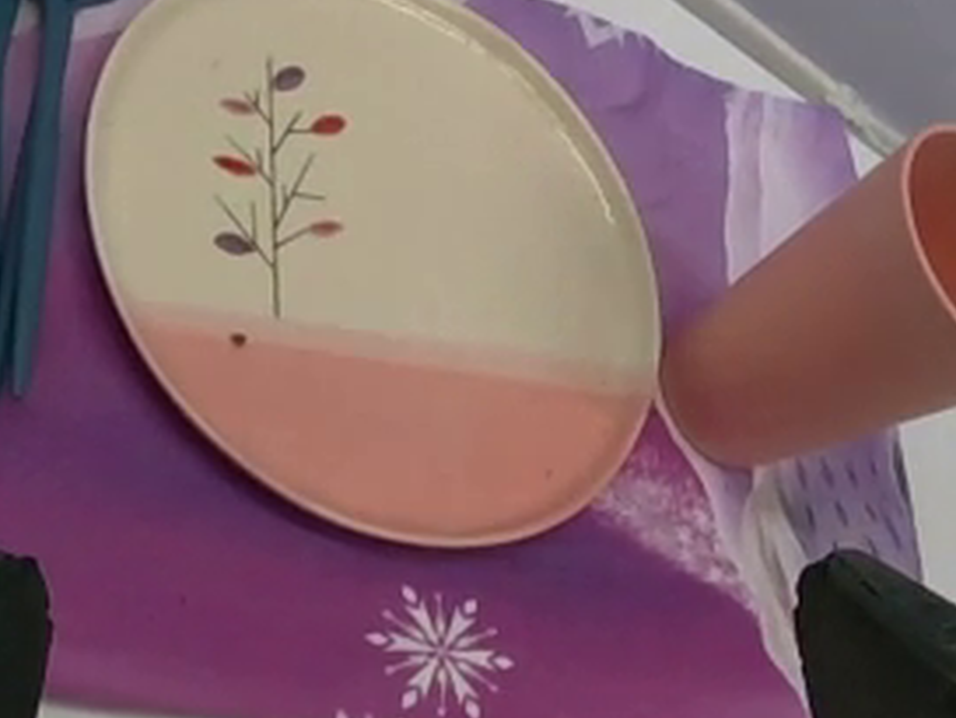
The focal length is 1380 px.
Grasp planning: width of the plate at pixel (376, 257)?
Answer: I'd estimate 8.2 in.
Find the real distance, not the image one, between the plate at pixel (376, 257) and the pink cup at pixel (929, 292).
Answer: ~6.7 in
